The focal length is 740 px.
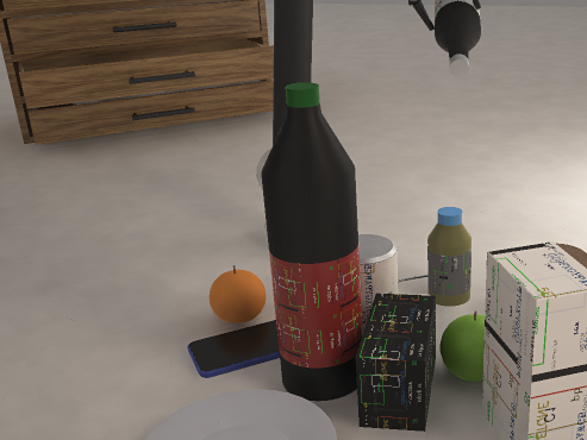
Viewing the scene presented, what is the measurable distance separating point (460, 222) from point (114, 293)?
18.28 inches

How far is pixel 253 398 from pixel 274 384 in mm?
49

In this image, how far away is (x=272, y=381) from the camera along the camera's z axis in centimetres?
78.9

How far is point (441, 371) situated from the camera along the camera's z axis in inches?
30.50

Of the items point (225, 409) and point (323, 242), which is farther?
point (225, 409)

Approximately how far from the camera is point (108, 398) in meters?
0.789

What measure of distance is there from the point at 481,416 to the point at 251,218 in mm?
611

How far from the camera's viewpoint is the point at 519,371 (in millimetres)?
601

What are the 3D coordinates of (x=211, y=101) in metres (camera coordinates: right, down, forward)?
(-0.187, -0.272, 1.751)

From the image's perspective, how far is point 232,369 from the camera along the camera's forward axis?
811 millimetres

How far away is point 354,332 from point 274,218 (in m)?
0.145

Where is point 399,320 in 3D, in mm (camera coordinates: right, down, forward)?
(105, 100, 725)

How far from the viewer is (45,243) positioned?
46.83 inches

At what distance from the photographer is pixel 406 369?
665 mm

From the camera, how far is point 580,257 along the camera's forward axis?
0.697 m
